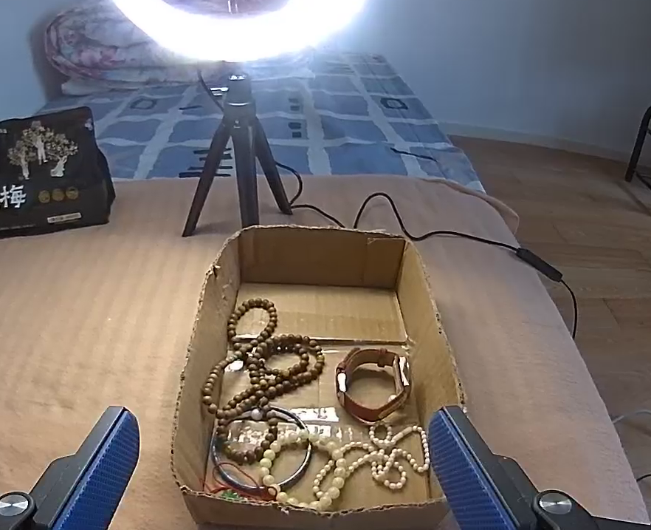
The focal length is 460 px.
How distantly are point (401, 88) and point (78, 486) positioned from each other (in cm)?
121.7

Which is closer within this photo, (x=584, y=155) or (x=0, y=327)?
(x=0, y=327)

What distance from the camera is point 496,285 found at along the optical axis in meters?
0.478

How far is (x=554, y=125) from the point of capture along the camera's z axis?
171.5 cm

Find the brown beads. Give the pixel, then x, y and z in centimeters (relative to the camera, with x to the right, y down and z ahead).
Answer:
(264, 366), at (-4.9, 8.2, 36.1)

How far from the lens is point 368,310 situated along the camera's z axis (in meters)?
0.419

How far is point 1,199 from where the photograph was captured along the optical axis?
46.8cm

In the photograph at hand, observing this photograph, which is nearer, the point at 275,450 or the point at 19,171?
the point at 275,450

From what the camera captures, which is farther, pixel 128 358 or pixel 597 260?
pixel 597 260

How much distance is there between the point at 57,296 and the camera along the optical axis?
0.418 metres

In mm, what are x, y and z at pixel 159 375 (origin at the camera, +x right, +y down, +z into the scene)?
(-137, 91, 351)

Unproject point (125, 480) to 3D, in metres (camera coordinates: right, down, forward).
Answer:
(-0.048, 0.052, 0.094)

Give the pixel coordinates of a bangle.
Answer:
[294,458]

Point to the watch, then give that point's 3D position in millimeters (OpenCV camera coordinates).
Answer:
(375, 388), at (40, 97, 350)

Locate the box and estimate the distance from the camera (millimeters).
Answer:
(423, 310), 366 millimeters

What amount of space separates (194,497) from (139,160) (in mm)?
633

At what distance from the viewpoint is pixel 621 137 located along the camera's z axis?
5.639 ft

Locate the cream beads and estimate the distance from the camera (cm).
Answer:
[370,457], 29.2 cm

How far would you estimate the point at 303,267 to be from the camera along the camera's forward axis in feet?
1.433

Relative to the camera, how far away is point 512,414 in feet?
1.117

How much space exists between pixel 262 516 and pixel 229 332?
183mm
